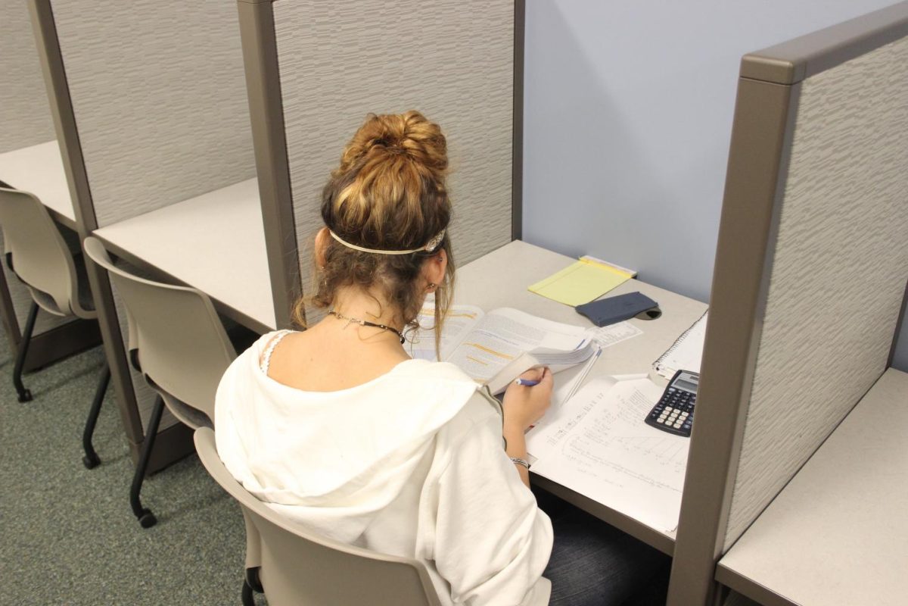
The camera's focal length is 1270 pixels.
### Need depth of the beaded headband at [376, 251] from the camera. Use m. Leave out the unit.
1.73

### From this vantage point, how far off is the necklace at [367, 323], in m? Leave out the unit.
1.73

### Guess how far the open textbook at [514, 345] is from the lens. Use m. Leave out the unit.
2.21

### Which is further into the scene, the spot at [286, 152] or the spot at [523, 59]?
spot at [523, 59]

### Find the depth of the spot at [138, 129]. Use m. Leave out the unit.
2.64

